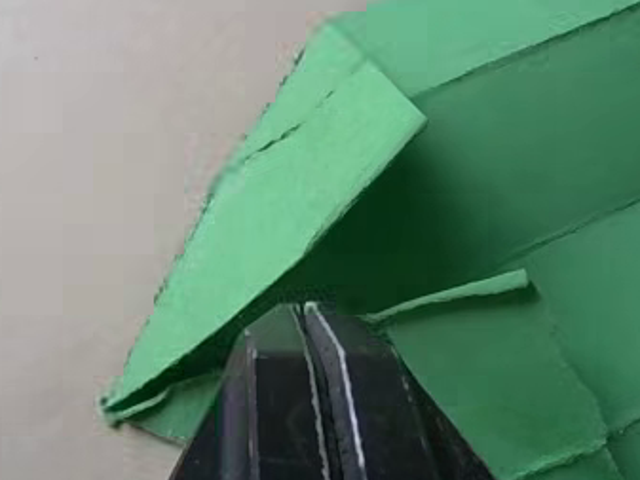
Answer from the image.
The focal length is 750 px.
Let me know the depth of the point at (x=202, y=78).
It's roughly 15.5 centimetres from the lens.
Need depth of the point at (x=445, y=200) from the camera.
Close to 12.4 centimetres.
Between the point at (x=462, y=370) and the point at (x=432, y=336), what's the distance?
Looks like 0.7 centimetres.
Is the point at (x=432, y=336) in excess of 20 centimetres from the lens? Return a boolean.
false
Is the point at (x=95, y=241) located more distant from the camera compared to the point at (x=462, y=370)? Return a boolean.
true
At what distance from the camera does the point at (x=143, y=393) appear?
I'd estimate 11.4 centimetres.
I want to know how far the point at (x=209, y=367) is from the point at (x=95, y=241).
It's about 3.7 centimetres.
Find the real distance, not the image one, between the point at (x=143, y=393) and the point at (x=202, y=78).
Somewhere around 7.0 centimetres.
